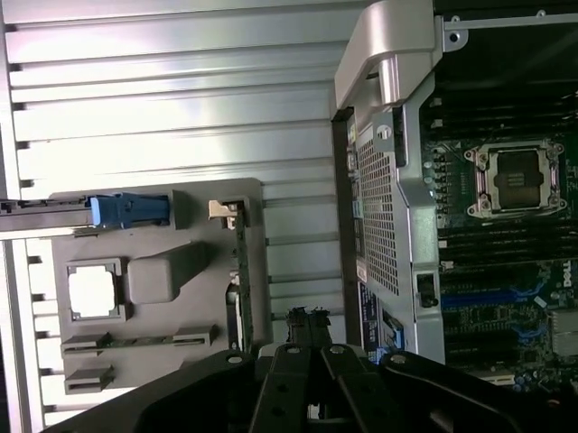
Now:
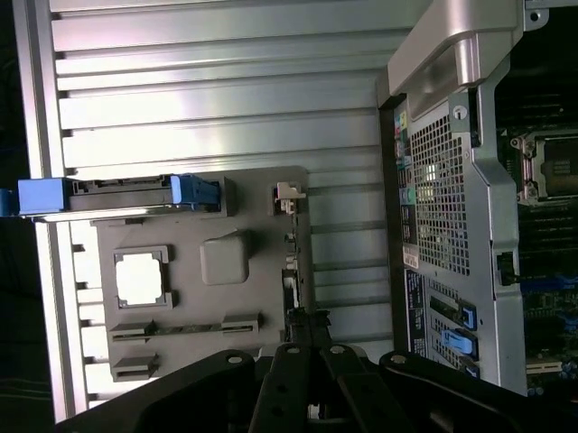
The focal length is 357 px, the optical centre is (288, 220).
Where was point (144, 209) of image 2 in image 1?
[70, 229]
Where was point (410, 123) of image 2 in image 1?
[357, 136]
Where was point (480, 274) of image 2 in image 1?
[405, 295]
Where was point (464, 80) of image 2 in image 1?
[387, 100]
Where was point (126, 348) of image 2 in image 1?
[80, 360]
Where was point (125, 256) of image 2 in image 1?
[78, 269]
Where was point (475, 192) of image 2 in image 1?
[399, 212]
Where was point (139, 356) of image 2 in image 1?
[94, 368]
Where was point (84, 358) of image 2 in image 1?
[40, 370]
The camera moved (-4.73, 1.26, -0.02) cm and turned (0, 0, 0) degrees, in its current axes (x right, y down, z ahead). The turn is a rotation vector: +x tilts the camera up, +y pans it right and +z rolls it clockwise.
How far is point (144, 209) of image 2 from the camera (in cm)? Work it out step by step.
Same point in image 1: (70, 229)
Lens distortion: small
With the camera's turn undone = (70, 229) rotated by (0, 0, 0) degrees = (70, 229)
Disparity in x = 70 − 144 = -74 px
Pixels from centre = 70 − 288 = -218 px
Depth = (focal length × move right − pixels from centre × move ahead) ÷ disparity = (357 × (-4.73) − (-218) × (-0.02)) ÷ (-74) = (-1688.61 − 4.36) ÷ (-74) = -1692.97 ÷ (-74) = 22.9 cm
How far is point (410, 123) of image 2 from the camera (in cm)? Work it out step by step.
Same point in image 1: (357, 136)
Lens distortion: small
With the camera's turn undone = (357, 136) rotated by (0, 0, 0) degrees = (357, 136)
Disparity in x = 357 − 410 = -53 px
Pixels from centre = 357 − 288 = 69 px
Depth = (focal length × move right − pixels from centre × move ahead) ÷ disparity = (357 × (-4.73) − 69 × (-0.02)) ÷ (-53) = (-1688.61 − (-1.38)) ÷ (-53) = -1687.23 ÷ (-53) = 31.8 cm
